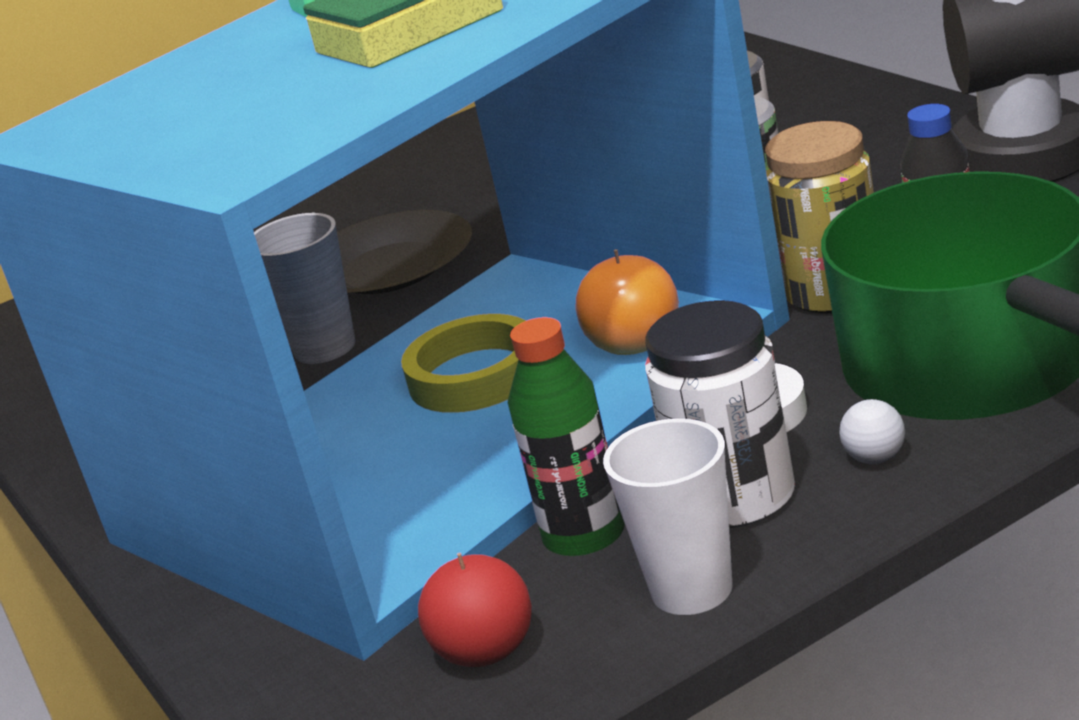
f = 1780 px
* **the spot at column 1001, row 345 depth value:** 110.6 cm
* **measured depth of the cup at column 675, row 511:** 97.5 cm
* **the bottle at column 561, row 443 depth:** 105.4 cm
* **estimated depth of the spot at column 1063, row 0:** 135.0 cm
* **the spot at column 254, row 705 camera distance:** 103.0 cm
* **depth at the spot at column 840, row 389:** 119.8 cm
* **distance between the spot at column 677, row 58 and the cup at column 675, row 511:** 38.0 cm
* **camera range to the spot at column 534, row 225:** 141.5 cm
